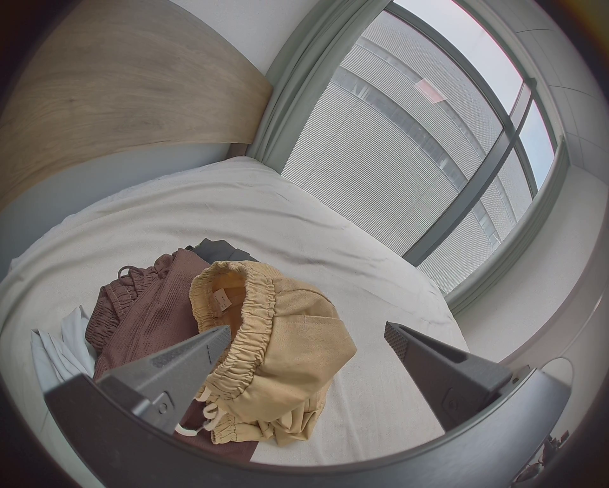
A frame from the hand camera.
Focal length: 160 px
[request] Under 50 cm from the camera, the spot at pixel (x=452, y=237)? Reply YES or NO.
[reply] NO.
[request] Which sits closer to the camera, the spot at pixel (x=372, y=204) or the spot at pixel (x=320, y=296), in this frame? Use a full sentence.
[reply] Between the spot at pixel (x=372, y=204) and the spot at pixel (x=320, y=296), the one that comes first in depth is the spot at pixel (x=320, y=296).
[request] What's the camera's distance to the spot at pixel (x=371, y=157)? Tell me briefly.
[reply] The depth of the spot at pixel (x=371, y=157) is 103.9 cm.
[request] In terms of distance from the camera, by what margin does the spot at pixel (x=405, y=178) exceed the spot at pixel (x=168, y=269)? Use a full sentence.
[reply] The extra depth of the spot at pixel (x=405, y=178) over the spot at pixel (x=168, y=269) is 88.3 cm.
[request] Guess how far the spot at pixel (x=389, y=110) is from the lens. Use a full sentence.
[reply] Along the camera's viewing axis, the spot at pixel (x=389, y=110) is 85.5 cm out.
